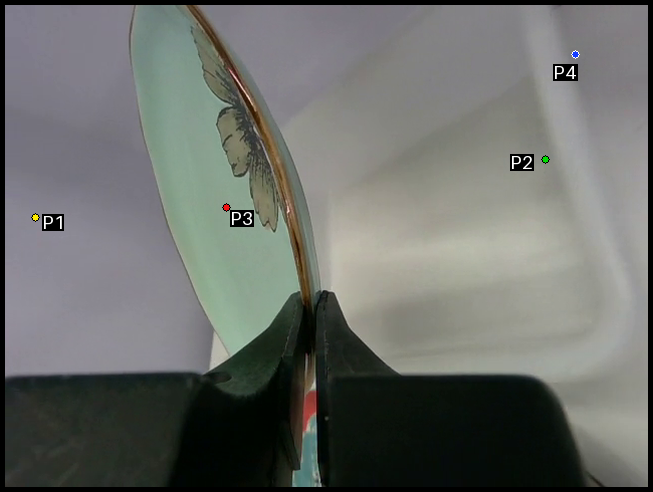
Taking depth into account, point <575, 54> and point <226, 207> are 35.2 centimetres apart.
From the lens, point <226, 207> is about 19.4 centimetres away.
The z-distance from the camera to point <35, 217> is 69.0 centimetres.
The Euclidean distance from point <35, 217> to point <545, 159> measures 78.6 centimetres.
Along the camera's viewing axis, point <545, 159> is 35.9 centimetres out.
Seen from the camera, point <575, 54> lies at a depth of 35.4 centimetres.
